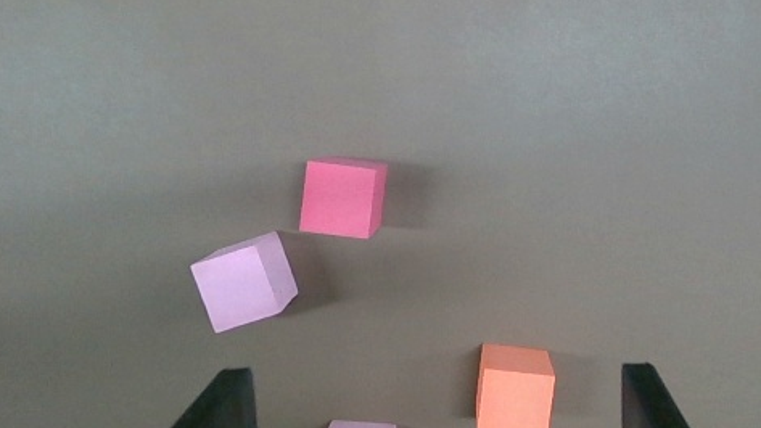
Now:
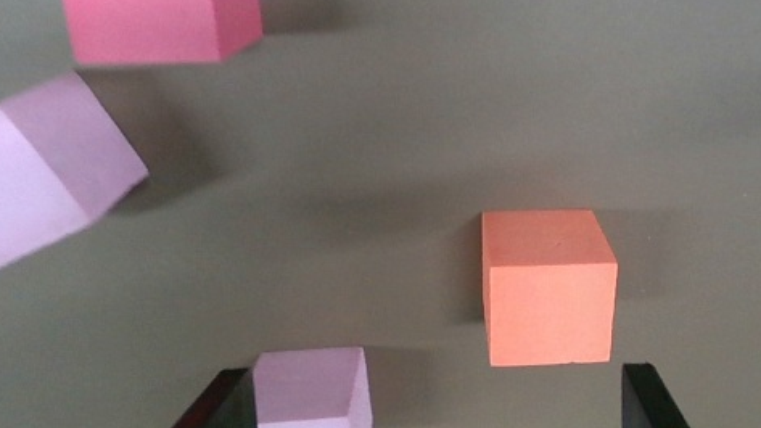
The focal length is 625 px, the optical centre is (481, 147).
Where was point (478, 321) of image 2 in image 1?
[472, 415]
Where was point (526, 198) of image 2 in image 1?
[510, 338]
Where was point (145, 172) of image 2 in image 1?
[297, 292]
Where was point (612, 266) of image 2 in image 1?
[552, 378]
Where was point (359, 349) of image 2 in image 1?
[393, 426]
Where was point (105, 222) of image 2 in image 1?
[264, 319]
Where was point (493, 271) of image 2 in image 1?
[485, 371]
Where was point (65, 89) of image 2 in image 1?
[273, 240]
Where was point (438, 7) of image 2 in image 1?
[474, 223]
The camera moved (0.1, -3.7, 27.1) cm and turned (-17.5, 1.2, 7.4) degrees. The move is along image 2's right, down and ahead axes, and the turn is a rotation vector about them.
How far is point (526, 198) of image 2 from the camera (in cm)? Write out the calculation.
In image 1: (510, 338)
Lens distortion: small
Corrected for the turn = (510, 338) rotated by (17.5, -1.2, -7.4) degrees = (507, 138)
Parallax in y = 138 - 198 = -60 px
Pixels from centre = 138 - 147 = -9 px
Depth = (focal length · move down - pixels from centre · move ahead) / parallax = (625 · (-3.7) - (-9) · 27.1) / (-60) = (-2312.5 - (-243.9)) / (-60) = -2068.6 / (-60) = 34.5 cm
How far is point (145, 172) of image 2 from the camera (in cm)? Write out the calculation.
In image 1: (297, 292)
Lens distortion: small
Corrected for the turn = (297, 292) rotated by (17.5, -1.2, -7.4) degrees = (296, 122)
Parallax in x = 296 - 145 = 151 px
Pixels from centre = 296 - 481 = -185 px
Depth = (focal length · move right - pixels from centre · move ahead) / parallax = (625 · 0.1 - (-185) · 27.1) / 151 = (62.5 - (-5013.5)) / 151 = 5076 / 151 = 33.6 cm
